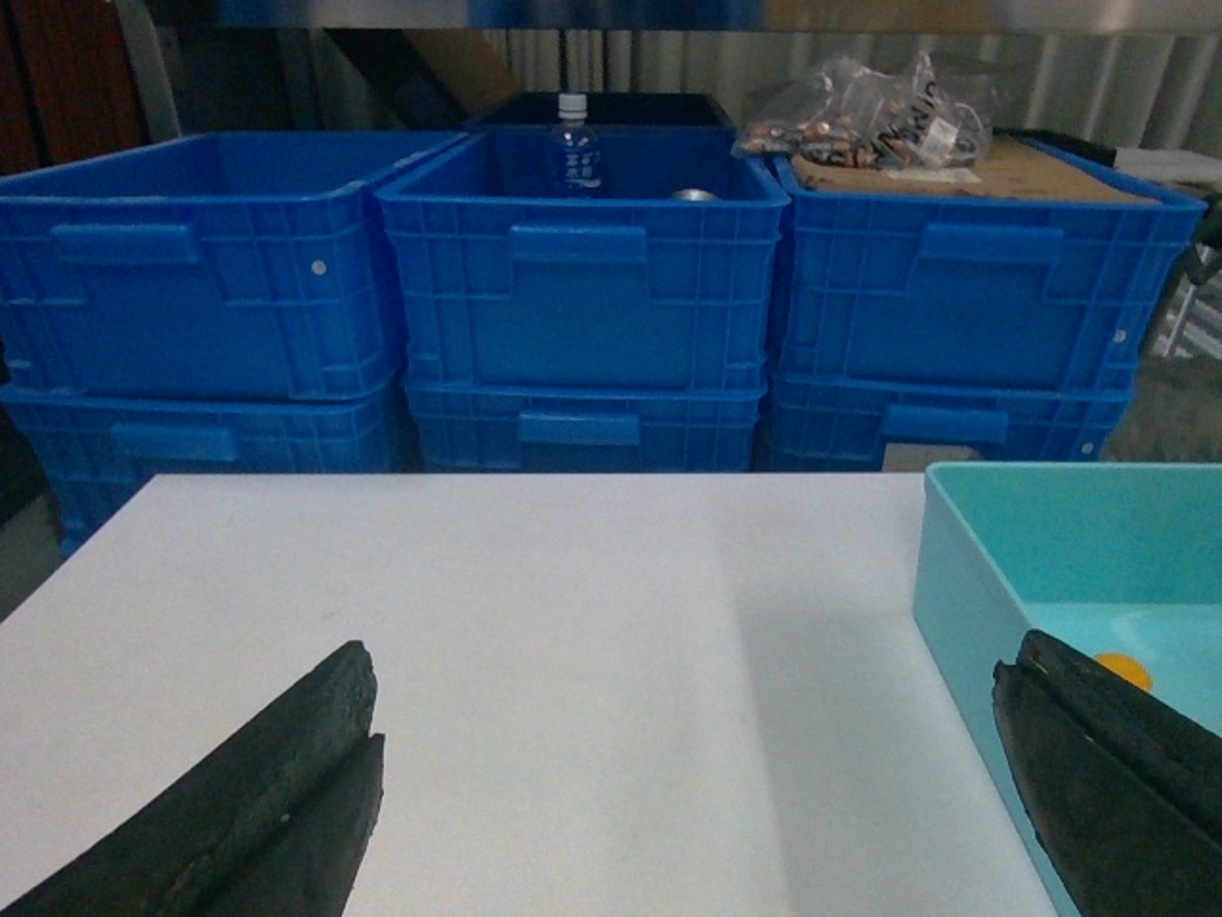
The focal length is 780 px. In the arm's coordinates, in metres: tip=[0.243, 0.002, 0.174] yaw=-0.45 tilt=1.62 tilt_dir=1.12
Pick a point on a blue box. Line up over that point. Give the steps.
Blue box: pixel (955, 575)
Going straight down, the gripper lands: below the picture
Gap right in the picture: about 0.165 m
Gap up in the picture: about 0.258 m
Picture right, in the arm's axes = (cos(yaw), sin(yaw)) = (cos(-0.45), sin(-0.45)) = (0.900, -0.435)
Picture up, in the arm's axes = (-sin(yaw), cos(yaw)) = (0.435, 0.900)
Move = gap right * picture right + gap up * picture up = 0.165 * (0.900, -0.435) + 0.258 * (0.435, 0.900) = (0.261, 0.160) m
Goal = tip + move = (0.243, 0.002) + (0.261, 0.160) = (0.504, 0.162) m
Distance to move = sqrt(0.261^2 + 0.160^2) = 0.306 m
Lined up to begin with (within 0.02 m)? 0.306 >= 0.02, so no
